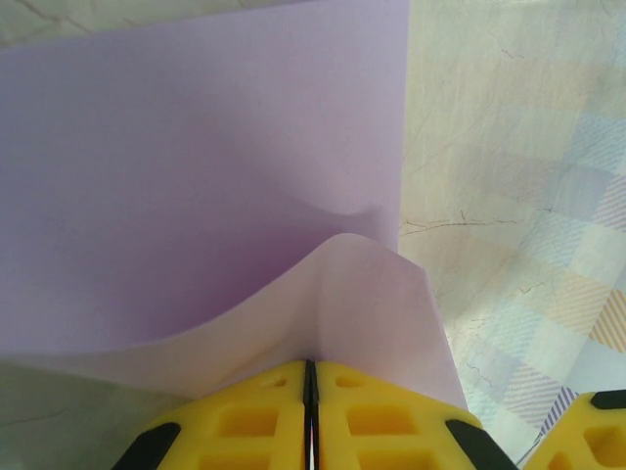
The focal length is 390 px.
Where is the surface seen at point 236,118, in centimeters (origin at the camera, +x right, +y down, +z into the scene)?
(-1.1, -1.9, 6.1)

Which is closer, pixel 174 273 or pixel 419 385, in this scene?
pixel 174 273

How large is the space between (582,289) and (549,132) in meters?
0.279

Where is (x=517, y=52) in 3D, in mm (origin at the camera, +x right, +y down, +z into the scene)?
(64, -56, 116)

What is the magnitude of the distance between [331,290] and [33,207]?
60 millimetres

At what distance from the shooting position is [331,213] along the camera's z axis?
8.3 cm

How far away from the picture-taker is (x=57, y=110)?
45 mm

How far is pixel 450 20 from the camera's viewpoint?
3.49 inches

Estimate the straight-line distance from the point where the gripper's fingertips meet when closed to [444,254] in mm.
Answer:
67

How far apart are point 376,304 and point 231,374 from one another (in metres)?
0.040

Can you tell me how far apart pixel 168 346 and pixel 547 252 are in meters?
0.228

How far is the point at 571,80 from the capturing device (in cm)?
15.4

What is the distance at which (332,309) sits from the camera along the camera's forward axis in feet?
0.298

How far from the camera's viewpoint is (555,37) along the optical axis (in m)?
0.129

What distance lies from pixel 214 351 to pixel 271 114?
0.045m

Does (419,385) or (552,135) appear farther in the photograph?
(552,135)

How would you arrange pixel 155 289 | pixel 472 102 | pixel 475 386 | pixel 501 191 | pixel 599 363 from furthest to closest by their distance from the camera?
pixel 599 363 > pixel 475 386 > pixel 501 191 > pixel 472 102 > pixel 155 289

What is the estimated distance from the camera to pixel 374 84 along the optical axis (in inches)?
3.13

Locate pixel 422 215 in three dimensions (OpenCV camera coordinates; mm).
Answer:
(33, -6, 112)

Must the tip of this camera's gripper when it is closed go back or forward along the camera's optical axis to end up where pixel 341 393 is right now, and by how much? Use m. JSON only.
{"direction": "back", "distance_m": 0.020}

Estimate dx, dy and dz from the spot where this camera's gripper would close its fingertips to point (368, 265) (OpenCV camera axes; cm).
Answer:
(1.4, -2.8, 0.2)

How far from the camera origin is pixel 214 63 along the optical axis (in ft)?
0.183

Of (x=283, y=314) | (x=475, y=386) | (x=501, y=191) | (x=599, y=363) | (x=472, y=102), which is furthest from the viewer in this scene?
(x=599, y=363)

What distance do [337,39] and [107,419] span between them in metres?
0.078

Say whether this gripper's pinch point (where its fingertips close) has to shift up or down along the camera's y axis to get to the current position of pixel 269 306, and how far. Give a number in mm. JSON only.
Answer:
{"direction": "up", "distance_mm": 21}

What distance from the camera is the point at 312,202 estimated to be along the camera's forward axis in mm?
79
